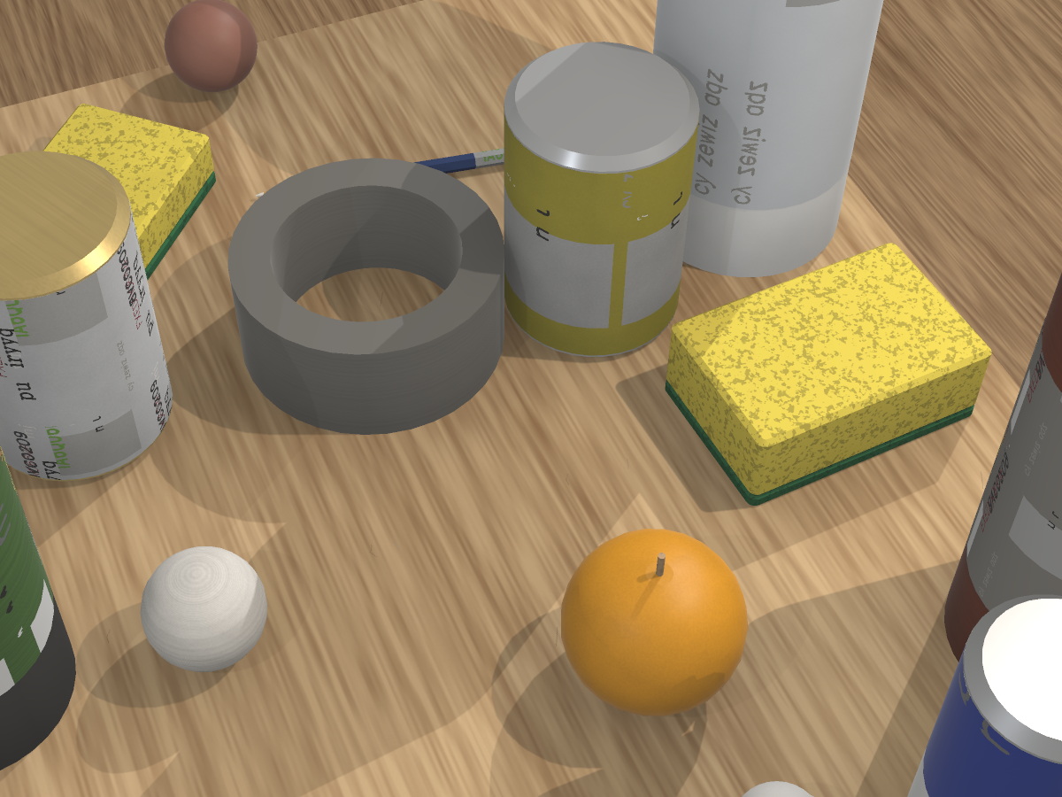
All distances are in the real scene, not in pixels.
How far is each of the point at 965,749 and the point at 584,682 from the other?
0.151m

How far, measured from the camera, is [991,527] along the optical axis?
1.874ft

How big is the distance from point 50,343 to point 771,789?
29.0 cm

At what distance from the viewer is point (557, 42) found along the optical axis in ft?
2.772

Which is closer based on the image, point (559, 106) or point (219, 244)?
point (559, 106)

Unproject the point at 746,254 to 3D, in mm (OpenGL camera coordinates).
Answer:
(92, 61, -733)

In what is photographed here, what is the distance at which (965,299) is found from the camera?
2.017 meters

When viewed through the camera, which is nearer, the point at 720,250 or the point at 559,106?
the point at 559,106

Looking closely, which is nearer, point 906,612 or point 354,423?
point 906,612

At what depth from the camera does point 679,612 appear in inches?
22.28

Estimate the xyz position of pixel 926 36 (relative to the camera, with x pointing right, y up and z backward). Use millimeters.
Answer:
(534, 488, -2332)

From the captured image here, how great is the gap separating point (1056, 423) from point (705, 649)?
0.444ft

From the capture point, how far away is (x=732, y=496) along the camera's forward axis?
2.191 ft

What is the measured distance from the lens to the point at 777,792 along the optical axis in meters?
0.554

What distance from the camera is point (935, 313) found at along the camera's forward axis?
26.67 inches

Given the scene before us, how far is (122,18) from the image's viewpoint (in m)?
2.336

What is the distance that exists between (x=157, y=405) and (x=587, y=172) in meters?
0.190

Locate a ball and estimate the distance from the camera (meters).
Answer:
(203, 608), 0.584 meters
